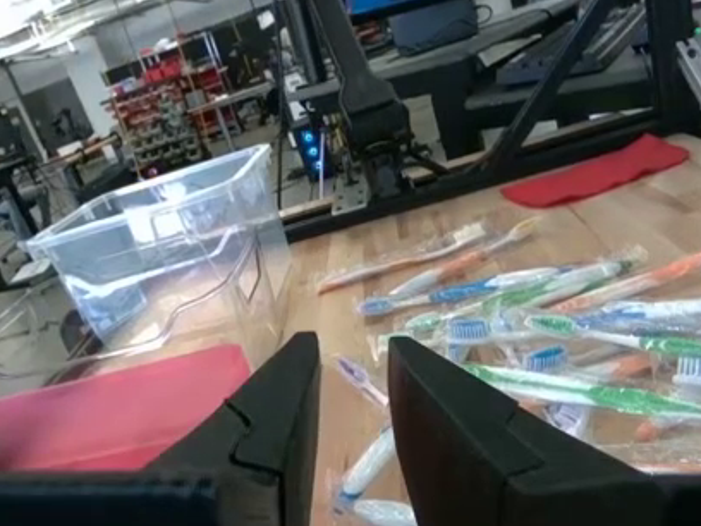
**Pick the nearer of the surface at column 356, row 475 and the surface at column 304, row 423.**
surface at column 304, row 423

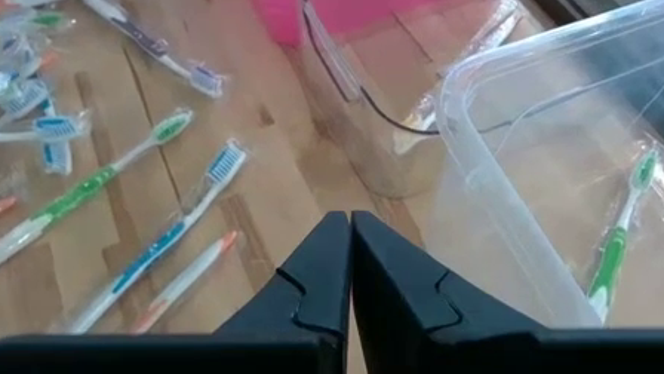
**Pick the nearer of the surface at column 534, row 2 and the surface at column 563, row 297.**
surface at column 563, row 297

